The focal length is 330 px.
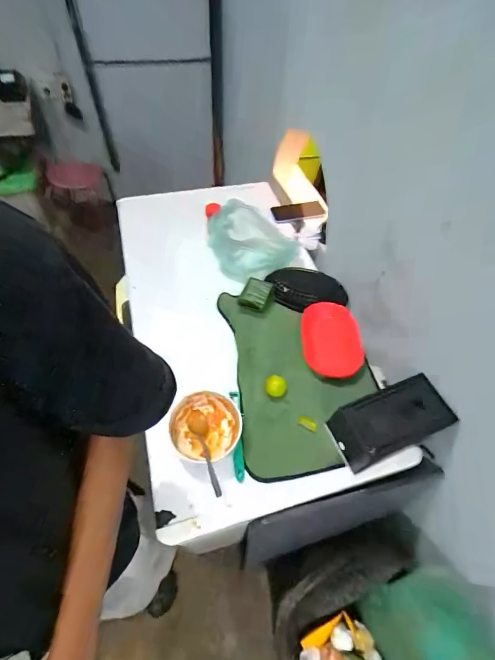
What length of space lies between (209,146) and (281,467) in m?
0.99

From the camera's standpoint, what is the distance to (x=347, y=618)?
0.72 meters

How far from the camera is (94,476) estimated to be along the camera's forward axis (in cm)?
38.9

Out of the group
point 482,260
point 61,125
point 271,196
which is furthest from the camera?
point 61,125

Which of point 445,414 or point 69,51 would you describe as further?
point 69,51

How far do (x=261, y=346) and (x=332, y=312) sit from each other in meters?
0.22

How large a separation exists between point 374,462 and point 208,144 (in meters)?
1.04

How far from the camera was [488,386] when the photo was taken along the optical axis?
87.8cm

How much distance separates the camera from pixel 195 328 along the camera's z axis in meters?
0.81

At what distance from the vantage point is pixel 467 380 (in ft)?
2.90

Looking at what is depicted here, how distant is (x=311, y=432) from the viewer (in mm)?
664

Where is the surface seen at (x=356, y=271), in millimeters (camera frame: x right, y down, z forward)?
(232, -125, 706)

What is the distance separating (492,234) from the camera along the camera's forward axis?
1.808 ft

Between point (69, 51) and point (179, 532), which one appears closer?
point (179, 532)

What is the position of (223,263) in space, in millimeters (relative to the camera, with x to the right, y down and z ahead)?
(-61, -173, 858)

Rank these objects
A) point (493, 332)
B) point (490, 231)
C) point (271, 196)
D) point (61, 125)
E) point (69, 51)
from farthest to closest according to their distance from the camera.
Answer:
point (61, 125), point (69, 51), point (271, 196), point (493, 332), point (490, 231)

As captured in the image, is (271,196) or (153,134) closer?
(271,196)

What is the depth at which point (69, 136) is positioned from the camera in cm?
139.2

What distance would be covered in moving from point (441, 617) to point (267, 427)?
0.43 metres

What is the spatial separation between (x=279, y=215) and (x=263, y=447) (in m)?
0.70

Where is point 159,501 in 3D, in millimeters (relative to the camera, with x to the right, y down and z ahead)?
(-152, 296, 571)

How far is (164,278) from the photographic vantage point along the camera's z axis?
30.46 inches

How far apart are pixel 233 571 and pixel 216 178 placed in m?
1.32
